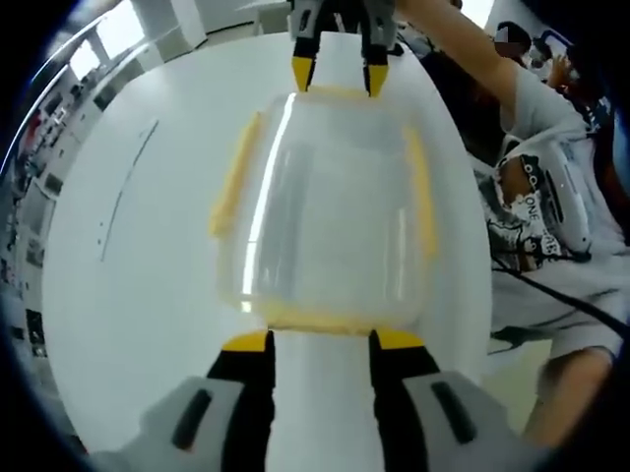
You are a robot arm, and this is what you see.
Looking through the camera, the spot at pixel column 305, row 166 is about 9 inches away.
Comparing how far the spot at pixel column 387, row 338 and the spot at pixel column 224, row 173 are from the camera, the farther is the spot at pixel column 224, row 173.
Along the camera's viewing axis, the spot at pixel column 263, row 156 is 9 inches out.
Between the spot at pixel column 209, row 212 and the spot at pixel column 347, row 111, the more distant from the lens is the spot at pixel column 347, row 111.
